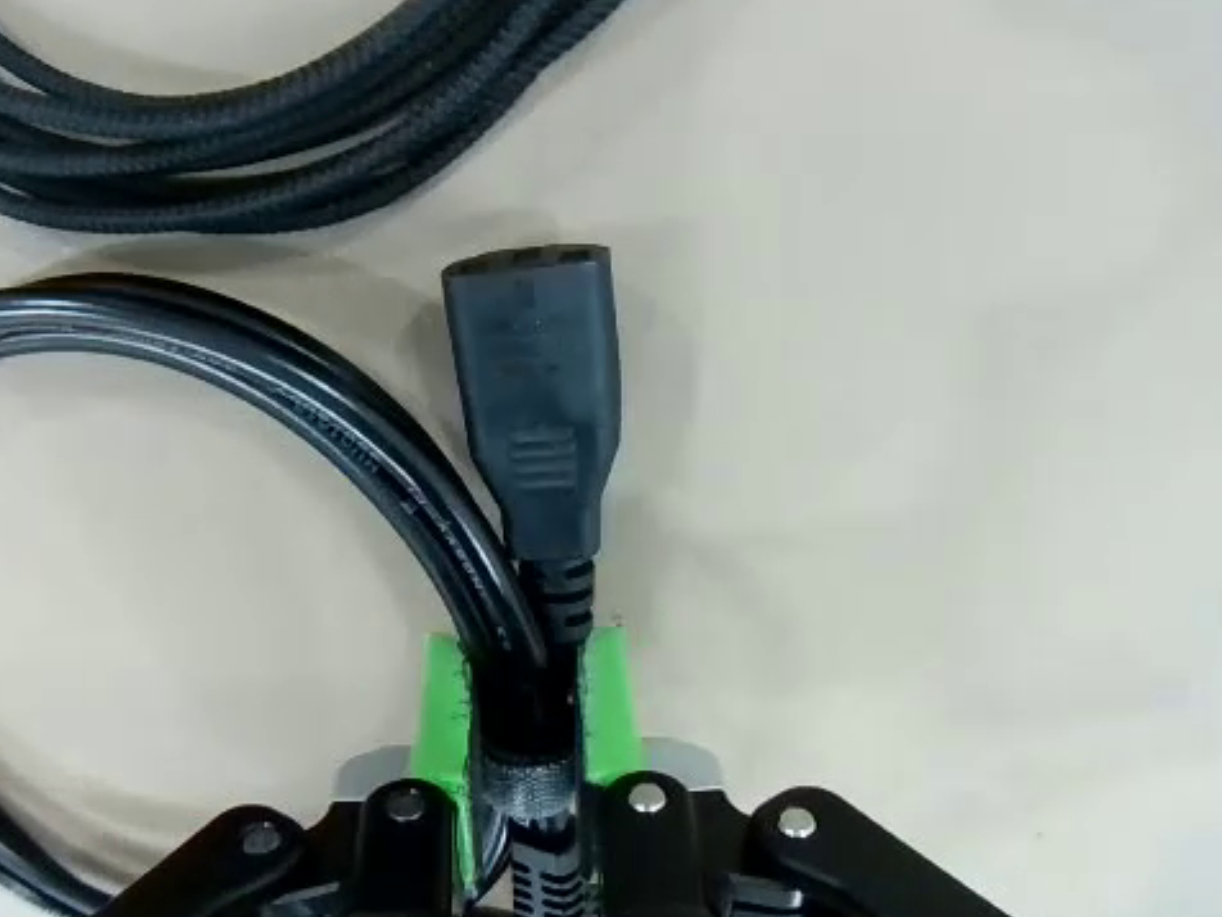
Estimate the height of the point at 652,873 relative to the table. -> Its height is 2.8 inches.
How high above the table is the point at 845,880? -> It's 2.9 inches up.
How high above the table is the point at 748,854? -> It's 2.6 inches up.
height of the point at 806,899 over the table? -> It's 2.9 inches up.
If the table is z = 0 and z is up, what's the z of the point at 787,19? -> It's 0.0 inches up.
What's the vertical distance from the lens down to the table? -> It's 5.5 inches up.
